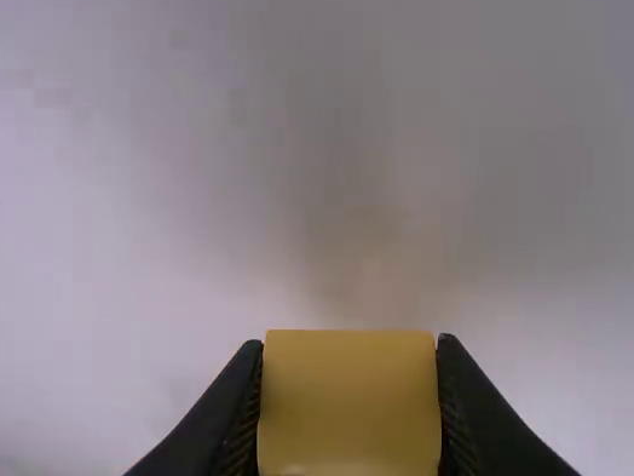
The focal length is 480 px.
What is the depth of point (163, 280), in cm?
14.2
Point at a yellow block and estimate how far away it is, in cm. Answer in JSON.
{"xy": [347, 396], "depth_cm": 7.8}
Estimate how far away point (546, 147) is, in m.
0.084
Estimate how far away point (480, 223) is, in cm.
9.9
